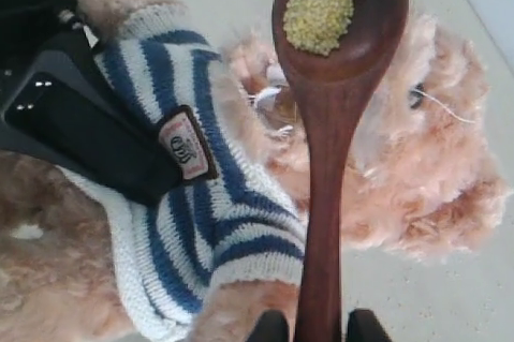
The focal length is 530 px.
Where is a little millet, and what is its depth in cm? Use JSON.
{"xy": [318, 14], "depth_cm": 13.1}
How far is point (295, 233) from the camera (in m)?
0.23
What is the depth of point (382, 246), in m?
0.23
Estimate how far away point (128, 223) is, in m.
0.22
